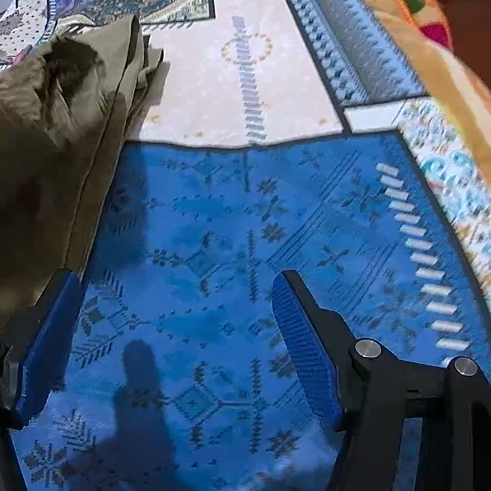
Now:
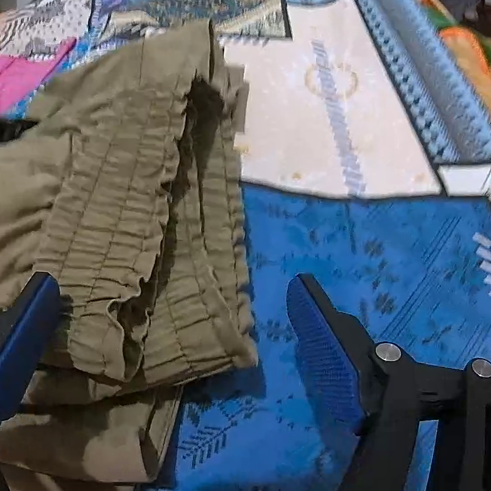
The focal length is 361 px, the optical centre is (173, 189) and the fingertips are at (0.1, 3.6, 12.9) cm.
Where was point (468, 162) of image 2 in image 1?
[378, 102]
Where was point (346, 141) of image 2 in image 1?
[253, 99]
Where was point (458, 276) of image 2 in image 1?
[357, 204]
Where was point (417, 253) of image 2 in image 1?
[313, 186]
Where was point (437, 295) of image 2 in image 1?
[332, 221]
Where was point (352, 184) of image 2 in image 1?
[253, 135]
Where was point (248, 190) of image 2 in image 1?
[149, 149]
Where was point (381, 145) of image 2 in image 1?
[288, 98]
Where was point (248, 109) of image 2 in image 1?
[166, 85]
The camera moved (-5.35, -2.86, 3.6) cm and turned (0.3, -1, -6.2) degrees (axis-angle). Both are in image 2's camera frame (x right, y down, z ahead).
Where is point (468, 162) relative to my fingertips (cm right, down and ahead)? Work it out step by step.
Match in image 1: (378, 102)
Lens distortion: too large to triangulate
Depth ≈ 20.5 cm
Right of the camera ≈ 22.4 cm
Down from the camera ≈ -2.0 cm
Offset = (right, down, depth) − fingertips = (22.4, -2.0, 20.5) − (0.1, 3.6, 12.9) = (22.3, -5.6, 7.6) cm
Between the fingers? no
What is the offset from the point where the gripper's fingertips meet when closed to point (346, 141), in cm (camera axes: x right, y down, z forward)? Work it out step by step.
Match in image 1: (253, 99)
Lens distortion: too large to triangulate
Depth ≈ 25.1 cm
Right of the camera ≈ 13.2 cm
Down from the camera ≈ -3.6 cm
Offset = (right, down, depth) − fingertips = (13.2, -3.6, 25.1) − (0.1, 3.6, 12.9) = (13.1, -7.2, 12.2) cm
Between the fingers? no
